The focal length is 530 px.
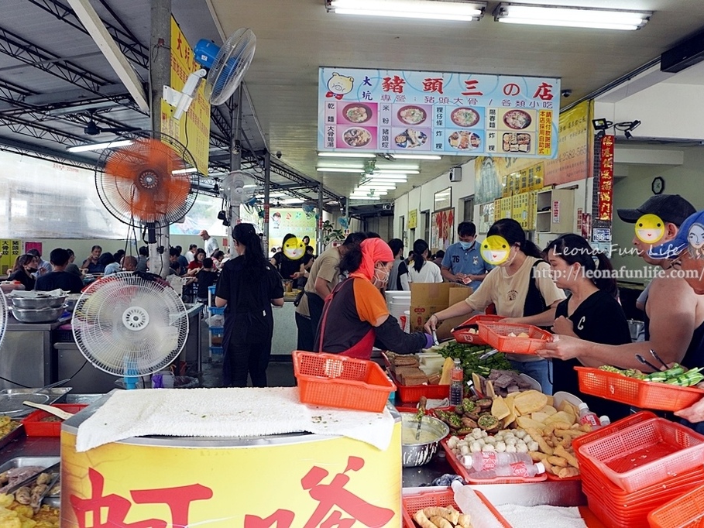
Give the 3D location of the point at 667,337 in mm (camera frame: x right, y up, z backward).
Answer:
(1440, -338, -2397)

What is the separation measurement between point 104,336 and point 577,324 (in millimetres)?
2468

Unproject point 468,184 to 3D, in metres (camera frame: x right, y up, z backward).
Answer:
(2.65, 1.81, -11.98)

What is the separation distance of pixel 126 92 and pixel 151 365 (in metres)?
8.74

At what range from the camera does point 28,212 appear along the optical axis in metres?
15.3

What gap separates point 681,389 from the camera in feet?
5.75

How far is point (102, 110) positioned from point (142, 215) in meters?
9.36

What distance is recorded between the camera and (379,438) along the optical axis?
1519 millimetres

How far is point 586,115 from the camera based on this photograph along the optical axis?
6964 mm

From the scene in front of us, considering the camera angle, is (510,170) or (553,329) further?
(510,170)

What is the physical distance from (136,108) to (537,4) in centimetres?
855

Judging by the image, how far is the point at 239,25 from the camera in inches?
197

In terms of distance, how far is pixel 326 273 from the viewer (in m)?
5.68

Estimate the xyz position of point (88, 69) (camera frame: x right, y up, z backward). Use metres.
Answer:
(-4.41, 3.26, -8.84)

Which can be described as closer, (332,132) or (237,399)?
(237,399)

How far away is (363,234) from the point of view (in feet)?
18.4

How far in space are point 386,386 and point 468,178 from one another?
10.9m

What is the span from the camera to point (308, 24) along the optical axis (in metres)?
4.92

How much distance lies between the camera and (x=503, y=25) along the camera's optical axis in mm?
4864

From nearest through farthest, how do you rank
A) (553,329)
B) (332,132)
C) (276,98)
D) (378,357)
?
(553,329) → (378,357) → (332,132) → (276,98)

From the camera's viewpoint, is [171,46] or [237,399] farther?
[171,46]

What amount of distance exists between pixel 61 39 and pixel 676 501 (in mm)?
8707

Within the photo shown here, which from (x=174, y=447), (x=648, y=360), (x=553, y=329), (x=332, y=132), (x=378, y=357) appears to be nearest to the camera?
(x=174, y=447)
